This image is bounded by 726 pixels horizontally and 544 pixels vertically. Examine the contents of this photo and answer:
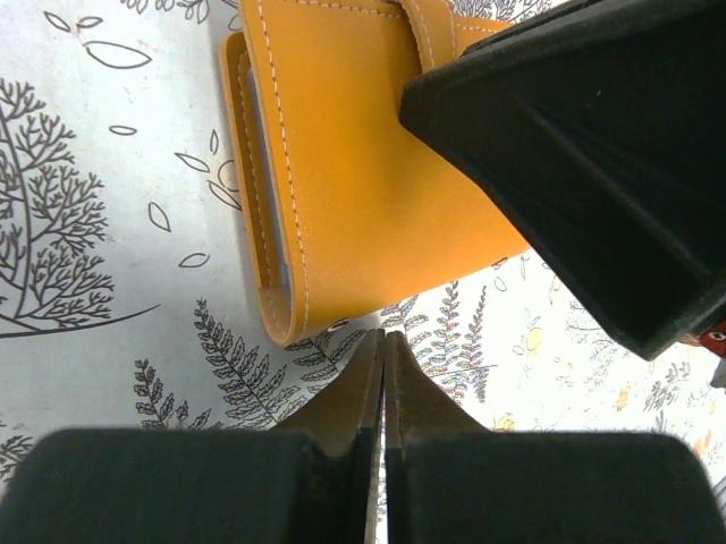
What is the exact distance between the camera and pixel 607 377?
277mm

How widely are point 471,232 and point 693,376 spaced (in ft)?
1.25

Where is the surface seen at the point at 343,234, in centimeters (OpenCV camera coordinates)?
(-0.4, -0.9, 11.5)

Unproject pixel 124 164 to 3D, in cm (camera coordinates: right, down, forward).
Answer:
(-4.8, -2.2, 10.0)

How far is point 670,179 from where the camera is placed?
81 millimetres

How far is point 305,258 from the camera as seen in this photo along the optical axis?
0.356 feet

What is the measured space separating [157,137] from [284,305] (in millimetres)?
46

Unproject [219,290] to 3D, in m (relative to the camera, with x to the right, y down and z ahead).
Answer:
(-0.034, 0.004, 0.117)

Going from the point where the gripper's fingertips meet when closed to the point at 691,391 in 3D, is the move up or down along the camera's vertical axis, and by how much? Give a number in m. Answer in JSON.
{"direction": "down", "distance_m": 0.086}

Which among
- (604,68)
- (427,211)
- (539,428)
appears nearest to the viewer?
(604,68)

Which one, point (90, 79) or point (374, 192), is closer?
point (90, 79)

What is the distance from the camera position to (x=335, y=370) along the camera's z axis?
0.471ft

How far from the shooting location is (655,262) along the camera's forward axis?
8.9cm

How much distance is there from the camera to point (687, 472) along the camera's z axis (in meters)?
0.03

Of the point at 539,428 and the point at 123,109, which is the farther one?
the point at 539,428

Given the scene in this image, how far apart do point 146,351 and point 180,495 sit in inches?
3.37

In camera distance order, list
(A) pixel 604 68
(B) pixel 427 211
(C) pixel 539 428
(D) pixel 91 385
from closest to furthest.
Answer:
(A) pixel 604 68
(D) pixel 91 385
(B) pixel 427 211
(C) pixel 539 428

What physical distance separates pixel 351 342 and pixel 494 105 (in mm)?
79

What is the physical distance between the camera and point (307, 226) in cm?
10.8

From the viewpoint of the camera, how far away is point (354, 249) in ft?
0.39

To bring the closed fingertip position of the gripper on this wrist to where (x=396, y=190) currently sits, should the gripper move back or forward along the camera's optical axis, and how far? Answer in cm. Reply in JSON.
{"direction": "back", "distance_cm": 2.5}

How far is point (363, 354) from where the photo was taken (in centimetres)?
11.8

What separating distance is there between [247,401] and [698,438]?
502mm

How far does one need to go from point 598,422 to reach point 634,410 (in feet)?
0.20

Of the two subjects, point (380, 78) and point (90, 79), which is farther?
point (380, 78)

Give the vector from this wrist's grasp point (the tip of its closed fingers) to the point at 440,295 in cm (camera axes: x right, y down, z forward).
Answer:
(2.0, -1.2, 2.0)

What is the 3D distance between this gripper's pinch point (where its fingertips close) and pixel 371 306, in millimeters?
26
